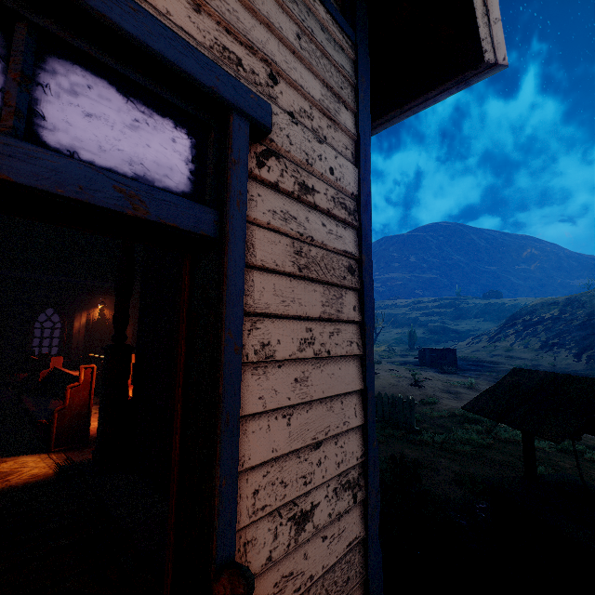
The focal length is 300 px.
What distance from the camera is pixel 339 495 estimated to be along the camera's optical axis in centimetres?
165

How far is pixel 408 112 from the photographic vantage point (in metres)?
2.80

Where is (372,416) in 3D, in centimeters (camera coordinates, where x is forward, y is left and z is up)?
(193, -49, -77)

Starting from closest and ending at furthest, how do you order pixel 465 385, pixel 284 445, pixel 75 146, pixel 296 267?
pixel 284 445 → pixel 296 267 → pixel 75 146 → pixel 465 385

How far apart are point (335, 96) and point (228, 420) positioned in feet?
6.79

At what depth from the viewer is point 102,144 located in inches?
155

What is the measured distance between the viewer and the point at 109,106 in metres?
3.28

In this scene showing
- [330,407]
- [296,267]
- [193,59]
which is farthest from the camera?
[330,407]

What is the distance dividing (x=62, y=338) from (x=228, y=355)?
46.2 ft

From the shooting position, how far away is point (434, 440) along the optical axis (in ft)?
26.0

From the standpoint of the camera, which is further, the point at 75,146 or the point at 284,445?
the point at 75,146

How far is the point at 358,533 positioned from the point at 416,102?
335 centimetres

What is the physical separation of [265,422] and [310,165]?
1.38m

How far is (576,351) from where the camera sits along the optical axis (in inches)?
1091

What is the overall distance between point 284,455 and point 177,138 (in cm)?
396

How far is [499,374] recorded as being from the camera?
73.7 ft

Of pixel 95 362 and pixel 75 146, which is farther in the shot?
pixel 95 362

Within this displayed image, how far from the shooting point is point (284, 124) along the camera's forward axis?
1563 millimetres

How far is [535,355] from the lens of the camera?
29.6 m

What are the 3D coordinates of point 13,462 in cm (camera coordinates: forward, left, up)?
(421, 402, -233)

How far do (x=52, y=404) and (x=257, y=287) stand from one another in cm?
654

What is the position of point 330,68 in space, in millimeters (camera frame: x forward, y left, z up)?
(1963, -218, 1512)

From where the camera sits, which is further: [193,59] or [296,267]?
[296,267]
